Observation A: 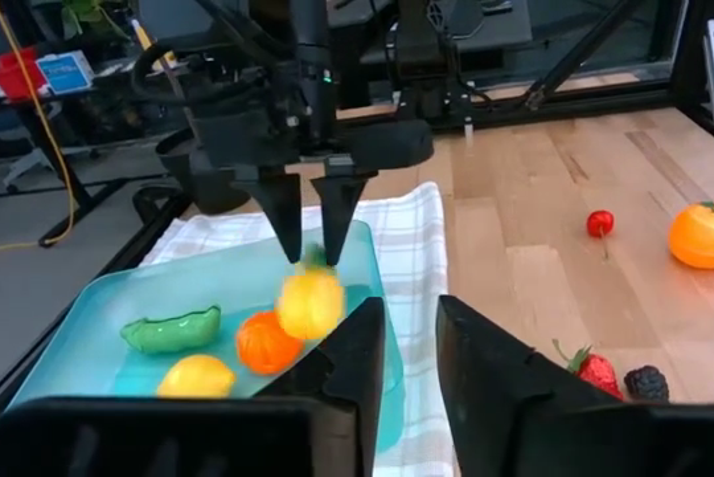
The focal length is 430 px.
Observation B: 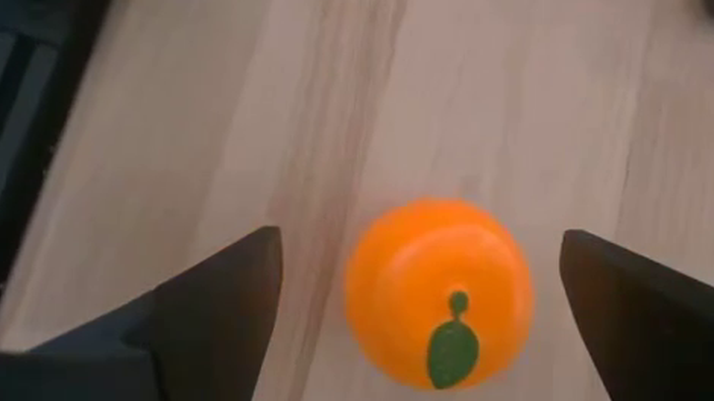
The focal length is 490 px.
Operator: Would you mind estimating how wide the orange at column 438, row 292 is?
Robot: 4.7 centimetres
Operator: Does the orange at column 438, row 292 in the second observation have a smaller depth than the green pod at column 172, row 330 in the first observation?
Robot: Yes
